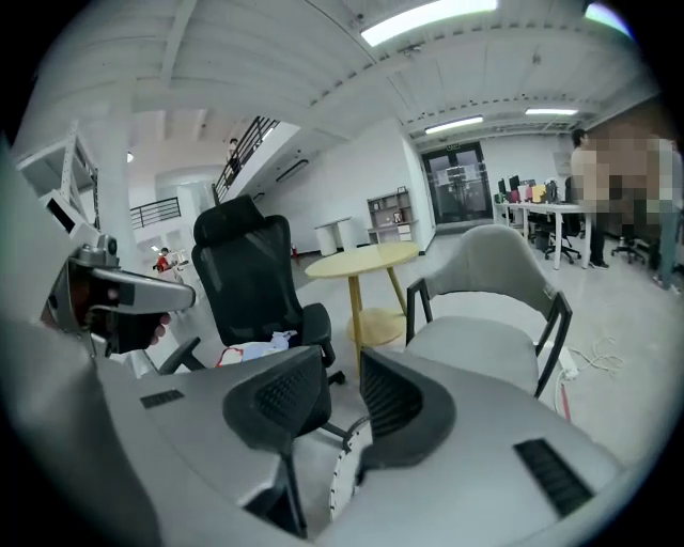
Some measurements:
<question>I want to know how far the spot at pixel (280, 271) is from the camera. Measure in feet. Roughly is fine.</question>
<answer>It's roughly 2 feet from the lens.</answer>
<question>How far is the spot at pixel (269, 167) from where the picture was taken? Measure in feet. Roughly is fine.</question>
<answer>I'd estimate 10 feet.</answer>
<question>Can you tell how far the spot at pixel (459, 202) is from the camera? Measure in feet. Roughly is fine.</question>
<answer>About 13 feet.</answer>
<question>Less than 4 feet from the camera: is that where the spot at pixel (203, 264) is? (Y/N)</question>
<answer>Y.</answer>
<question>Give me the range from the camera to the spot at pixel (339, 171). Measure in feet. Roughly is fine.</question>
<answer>Around 11 feet.</answer>
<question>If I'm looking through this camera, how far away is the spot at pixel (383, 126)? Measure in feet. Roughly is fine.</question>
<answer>Looks like 8 feet.</answer>
